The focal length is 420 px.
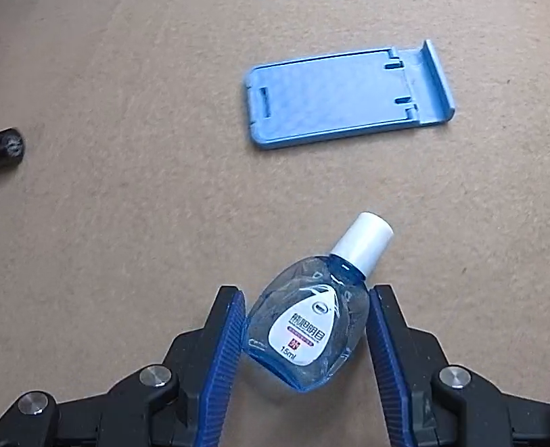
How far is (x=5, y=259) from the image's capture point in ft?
0.52

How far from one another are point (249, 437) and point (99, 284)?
78 millimetres

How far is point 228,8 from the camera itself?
178 mm

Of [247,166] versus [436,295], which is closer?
[436,295]

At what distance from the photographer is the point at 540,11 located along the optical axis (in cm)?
15.9

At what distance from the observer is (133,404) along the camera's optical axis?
2.79 inches

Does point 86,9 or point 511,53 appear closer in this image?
point 511,53

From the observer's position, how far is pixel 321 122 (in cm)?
15.0

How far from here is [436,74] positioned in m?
0.15

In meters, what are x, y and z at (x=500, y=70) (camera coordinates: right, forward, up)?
(0.096, 0.153, 0.065)

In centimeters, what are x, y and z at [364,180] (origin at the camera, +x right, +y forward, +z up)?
(3.2, 14.8, 1.5)

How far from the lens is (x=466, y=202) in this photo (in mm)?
141

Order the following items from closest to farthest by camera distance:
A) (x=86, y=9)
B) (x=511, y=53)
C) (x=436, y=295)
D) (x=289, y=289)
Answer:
(x=289, y=289) → (x=436, y=295) → (x=511, y=53) → (x=86, y=9)

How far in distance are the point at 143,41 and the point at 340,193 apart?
4.70 inches

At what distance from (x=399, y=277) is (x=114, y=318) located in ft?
0.34

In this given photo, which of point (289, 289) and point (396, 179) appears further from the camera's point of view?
point (396, 179)

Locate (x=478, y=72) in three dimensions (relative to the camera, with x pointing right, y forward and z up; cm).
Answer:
(8.6, 15.3, 6.3)

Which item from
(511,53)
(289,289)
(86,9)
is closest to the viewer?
(289,289)

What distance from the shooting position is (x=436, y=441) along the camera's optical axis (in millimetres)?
64

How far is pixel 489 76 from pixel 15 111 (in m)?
0.23

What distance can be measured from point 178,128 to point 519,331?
0.15 metres

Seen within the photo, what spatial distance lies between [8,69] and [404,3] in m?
0.21

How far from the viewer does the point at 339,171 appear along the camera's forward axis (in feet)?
0.49
